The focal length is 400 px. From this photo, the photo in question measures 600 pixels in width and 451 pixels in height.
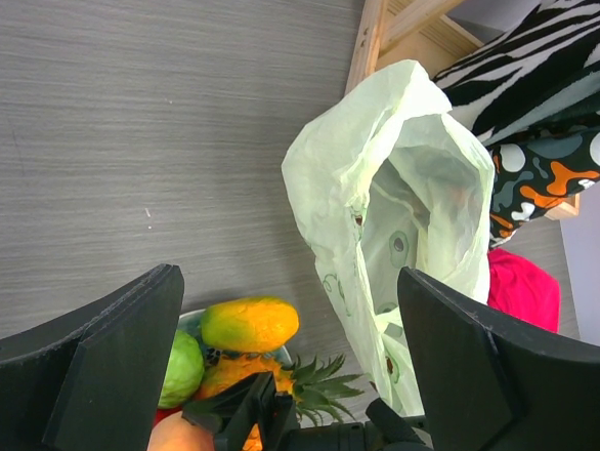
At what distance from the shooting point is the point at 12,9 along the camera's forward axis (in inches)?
17.12

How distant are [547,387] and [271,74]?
0.581 metres

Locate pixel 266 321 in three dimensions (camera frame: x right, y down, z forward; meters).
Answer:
(-0.036, 0.102, 0.431)

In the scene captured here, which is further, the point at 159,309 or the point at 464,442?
the point at 159,309

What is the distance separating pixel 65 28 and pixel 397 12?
507 mm

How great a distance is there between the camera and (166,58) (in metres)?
0.511

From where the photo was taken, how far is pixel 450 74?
2.161 ft

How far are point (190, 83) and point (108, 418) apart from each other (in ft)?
1.640

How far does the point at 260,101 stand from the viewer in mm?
568

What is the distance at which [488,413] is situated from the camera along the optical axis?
8.1 cm

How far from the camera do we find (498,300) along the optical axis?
716 millimetres

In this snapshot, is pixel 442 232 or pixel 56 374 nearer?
pixel 56 374

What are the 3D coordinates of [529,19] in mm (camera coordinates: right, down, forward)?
(372, -332, 643)

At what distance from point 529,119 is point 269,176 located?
32.0cm

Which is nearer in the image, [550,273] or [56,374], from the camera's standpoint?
[56,374]

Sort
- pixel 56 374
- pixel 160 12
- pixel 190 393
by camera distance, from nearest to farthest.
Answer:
pixel 56 374 → pixel 190 393 → pixel 160 12

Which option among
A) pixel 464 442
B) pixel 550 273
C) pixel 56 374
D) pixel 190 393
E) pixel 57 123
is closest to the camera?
pixel 56 374

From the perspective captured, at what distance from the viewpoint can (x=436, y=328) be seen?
10.9 centimetres

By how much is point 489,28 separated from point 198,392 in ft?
2.952

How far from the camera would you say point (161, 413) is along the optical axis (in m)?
0.397

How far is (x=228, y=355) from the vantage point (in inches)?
17.33

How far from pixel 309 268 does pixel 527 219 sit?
11.20 inches

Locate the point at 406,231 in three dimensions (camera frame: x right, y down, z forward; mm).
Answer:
(161, 8, 607)
